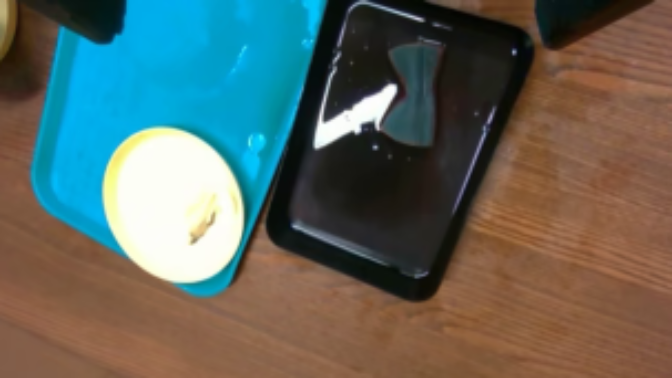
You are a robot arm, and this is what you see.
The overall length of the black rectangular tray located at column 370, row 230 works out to 28.9 cm.
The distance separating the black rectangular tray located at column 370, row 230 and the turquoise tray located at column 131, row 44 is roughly 34.4 cm.
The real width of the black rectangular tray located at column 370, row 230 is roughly 19.6 cm.
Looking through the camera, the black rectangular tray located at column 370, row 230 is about 45.9 cm away.
